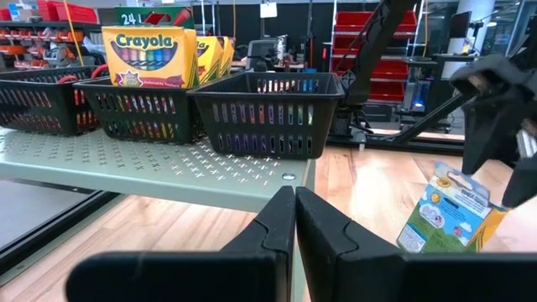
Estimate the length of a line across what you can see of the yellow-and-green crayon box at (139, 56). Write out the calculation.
Real size ≈ 7.7 cm
Edge pixels: (106, 56), (196, 57)
Apparent size = sqrt((196 - 106)^2 + (57 - 56)^2) = 90 px
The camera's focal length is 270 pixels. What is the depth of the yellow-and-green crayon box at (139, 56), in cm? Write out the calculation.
Depth = focal length * real size / apparent size = 270 * 7.7 / 90 = 23.1 cm
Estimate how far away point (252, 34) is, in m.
4.41
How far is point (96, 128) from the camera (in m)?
0.28
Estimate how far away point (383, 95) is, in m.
3.73
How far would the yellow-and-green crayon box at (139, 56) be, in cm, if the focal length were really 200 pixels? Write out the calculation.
Depth = focal length * real size / apparent size = 200 * 7.7 / 90 = 17.1 cm
